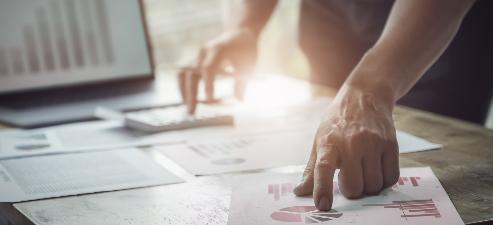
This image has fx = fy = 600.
I need to know which of point x=425, y=101 and the white calculator at pixel x=167, y=118 is farther from the camera. Reply in plain English.
Probably point x=425, y=101.
How far away does point x=355, y=110 sit from the point where this was shot? Reply in plain English.
Around 52.9 centimeters.
How far away does point x=479, y=20 sit from the point where this was shot? Reply in plain English.
Roughly 99.7 centimeters.
